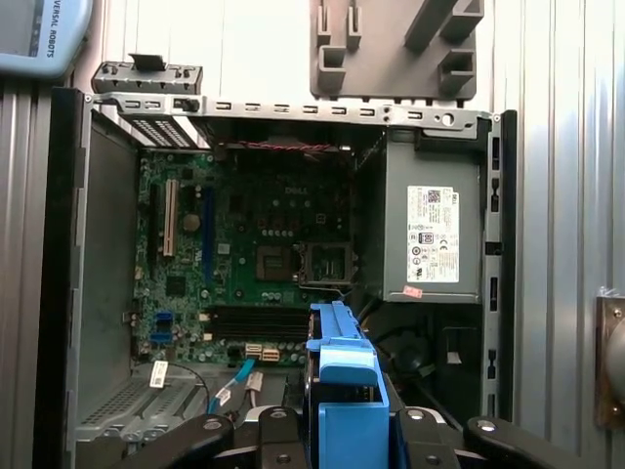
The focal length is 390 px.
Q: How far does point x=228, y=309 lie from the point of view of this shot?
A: About 435 millimetres
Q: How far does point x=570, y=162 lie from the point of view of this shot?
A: About 481 millimetres
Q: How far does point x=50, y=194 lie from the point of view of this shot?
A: About 282 millimetres
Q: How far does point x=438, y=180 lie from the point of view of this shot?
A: About 312 millimetres
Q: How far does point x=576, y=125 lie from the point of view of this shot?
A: About 483 millimetres
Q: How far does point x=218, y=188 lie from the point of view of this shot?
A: About 443 millimetres
